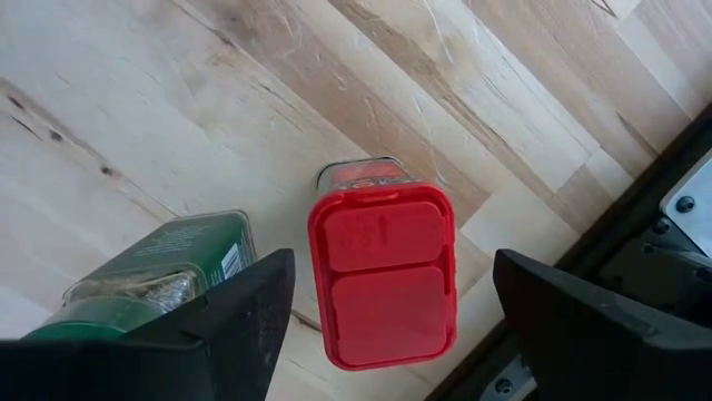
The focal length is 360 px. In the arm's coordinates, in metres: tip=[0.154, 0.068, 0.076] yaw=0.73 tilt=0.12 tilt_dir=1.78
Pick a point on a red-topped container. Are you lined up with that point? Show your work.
Red-topped container: pixel (382, 276)
Going straight down, the gripper lands at: (394, 254)
Gap right in the picture: about -0.003 m
Gap up in the picture: about -0.008 m
Picture right, in the arm's axes = (cos(yaw), sin(yaw)) = (cos(0.73), sin(0.73)) = (0.745, 0.667)
Picture up, in the arm's axes = (-sin(yaw), cos(yaw)) = (-0.667, 0.745)
Move = gap right * picture right + gap up * picture up = -0.003 * (0.745, 0.667) + (-0.008) * (-0.667, 0.745) = (0.003, -0.008) m
Target = tip + move = (0.154, 0.068) + (0.003, -0.008) = (0.157, 0.060) m
Length of the move = sqrt(0.003^2 + (-0.008)^2) = 0.009 m
Lined up (within 0.02 m)? 0.009 < 0.02, so yes
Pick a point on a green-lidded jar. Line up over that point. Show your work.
Green-lidded jar: pixel (167, 273)
Going straight down, the gripper lands at: (394, 254)
Gap right in the picture: about -0.073 m
Gap up in the picture: about -0.007 m
Picture right, in the arm's axes = (cos(yaw), sin(yaw)) = (cos(0.73), sin(0.73)) = (0.745, 0.667)
Picture up, in the arm's axes = (-sin(yaw), cos(yaw)) = (-0.667, 0.745)
Move = gap right * picture right + gap up * picture up = -0.073 * (0.745, 0.667) + (-0.007) * (-0.667, 0.745) = (-0.050, -0.054) m
Target = tip + move = (0.154, 0.068) + (-0.050, -0.054) = (0.104, 0.014) m
Length of the move = sqrt((-0.050)^2 + (-0.054)^2) = 0.074 m
Lined up before moving (within 0.02 m)? 0.074 >= 0.02, so no
